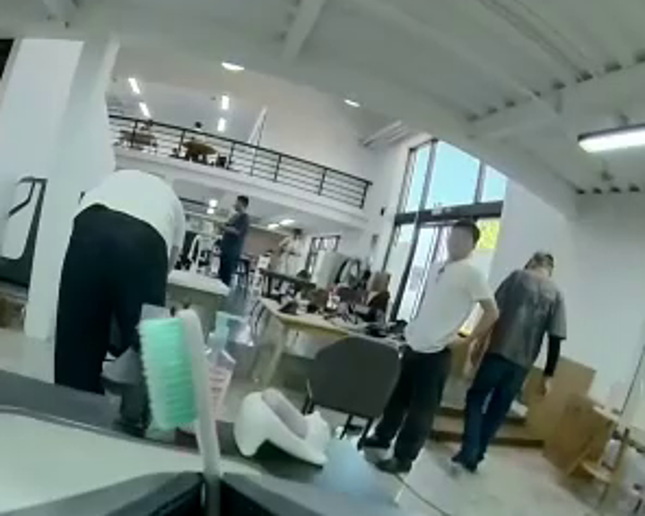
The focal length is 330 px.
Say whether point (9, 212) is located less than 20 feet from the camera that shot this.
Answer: Yes.
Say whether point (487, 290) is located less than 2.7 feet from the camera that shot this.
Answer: No.
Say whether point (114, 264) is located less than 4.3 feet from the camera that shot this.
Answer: Yes.
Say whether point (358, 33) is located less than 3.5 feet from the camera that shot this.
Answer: No.
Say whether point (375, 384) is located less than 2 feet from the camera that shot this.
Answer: No.
